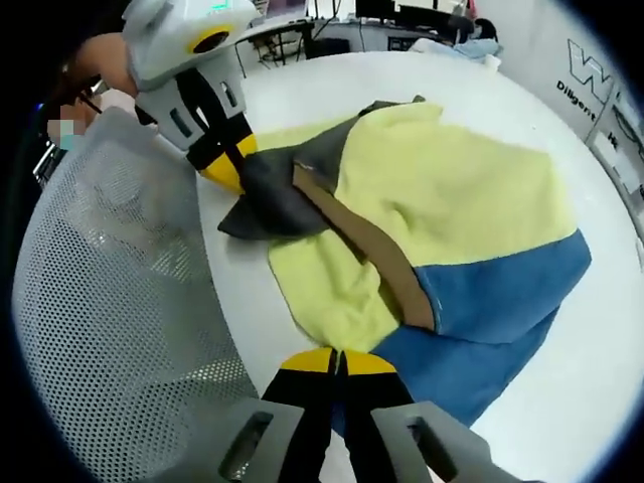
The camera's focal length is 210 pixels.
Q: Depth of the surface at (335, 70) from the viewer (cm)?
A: 31.5 centimetres
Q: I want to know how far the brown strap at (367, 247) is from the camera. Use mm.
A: 140 millimetres
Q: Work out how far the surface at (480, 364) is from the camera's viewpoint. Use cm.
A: 10.1 centimetres
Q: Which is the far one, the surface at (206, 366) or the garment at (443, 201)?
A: the garment at (443, 201)
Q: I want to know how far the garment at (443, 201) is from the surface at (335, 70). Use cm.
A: 37.3 centimetres
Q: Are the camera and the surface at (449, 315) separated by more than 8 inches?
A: no
